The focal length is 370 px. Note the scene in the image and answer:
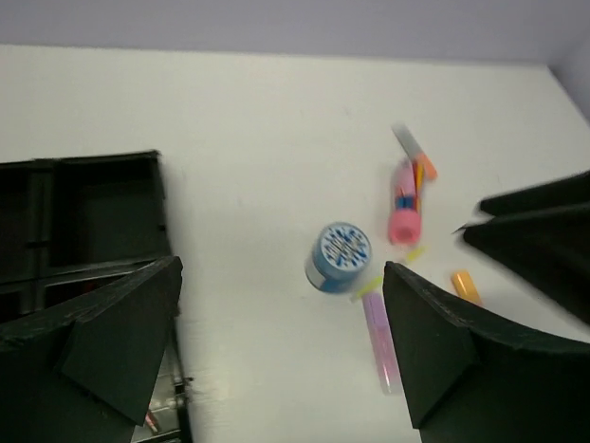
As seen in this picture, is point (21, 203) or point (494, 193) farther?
point (494, 193)

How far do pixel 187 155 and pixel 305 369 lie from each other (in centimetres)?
33.2

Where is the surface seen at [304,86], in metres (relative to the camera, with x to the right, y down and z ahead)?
(0.018, -0.237, 0.658)

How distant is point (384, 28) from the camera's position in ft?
2.230

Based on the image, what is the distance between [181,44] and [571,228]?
24.95 inches

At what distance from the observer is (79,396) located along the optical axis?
0.268 ft

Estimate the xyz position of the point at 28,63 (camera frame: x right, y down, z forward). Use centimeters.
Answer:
(-40.5, -24.1, 56.4)

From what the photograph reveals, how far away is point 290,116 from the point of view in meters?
0.614

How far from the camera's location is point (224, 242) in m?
0.478

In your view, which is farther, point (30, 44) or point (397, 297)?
point (30, 44)

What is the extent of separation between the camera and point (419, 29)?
69.4cm

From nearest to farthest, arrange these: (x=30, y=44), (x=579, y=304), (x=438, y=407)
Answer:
(x=438, y=407) → (x=579, y=304) → (x=30, y=44)

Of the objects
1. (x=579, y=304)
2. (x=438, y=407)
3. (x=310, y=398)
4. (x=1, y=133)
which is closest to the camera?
(x=438, y=407)

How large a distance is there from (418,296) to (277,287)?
0.365 meters

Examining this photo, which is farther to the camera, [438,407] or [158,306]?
[158,306]

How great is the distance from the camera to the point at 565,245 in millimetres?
184

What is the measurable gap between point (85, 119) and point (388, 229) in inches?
18.05

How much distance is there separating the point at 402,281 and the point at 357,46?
68.3 centimetres

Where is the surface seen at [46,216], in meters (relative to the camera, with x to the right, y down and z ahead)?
(-0.248, -0.005, 0.367)

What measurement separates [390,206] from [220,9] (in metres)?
0.409

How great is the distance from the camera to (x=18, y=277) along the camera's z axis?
13.09 inches

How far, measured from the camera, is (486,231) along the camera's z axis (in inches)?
8.04

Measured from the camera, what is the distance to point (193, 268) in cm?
45.2
